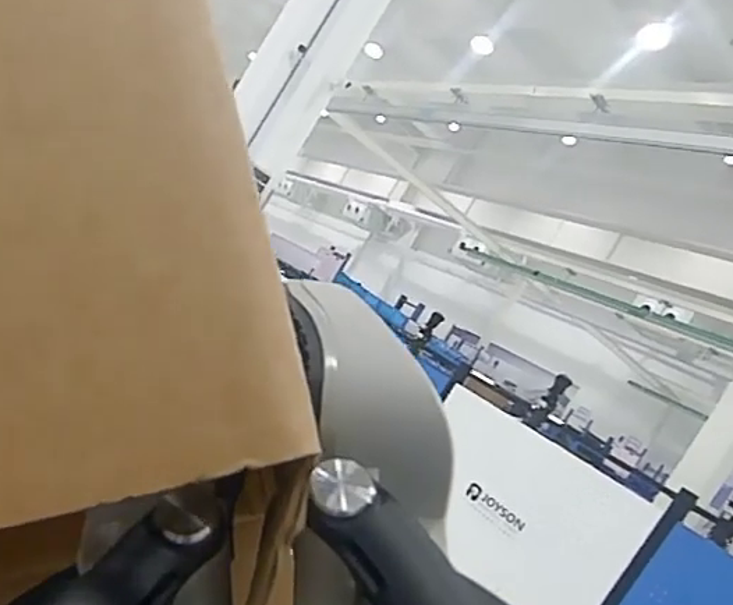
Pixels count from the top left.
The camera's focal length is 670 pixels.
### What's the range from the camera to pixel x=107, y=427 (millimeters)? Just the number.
77

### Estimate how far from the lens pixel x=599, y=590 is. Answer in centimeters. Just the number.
320.4

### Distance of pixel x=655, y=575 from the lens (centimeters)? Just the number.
309.3

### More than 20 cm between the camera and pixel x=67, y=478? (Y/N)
N

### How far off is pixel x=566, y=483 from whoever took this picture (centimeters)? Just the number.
352.9

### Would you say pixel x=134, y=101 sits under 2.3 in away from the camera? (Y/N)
N

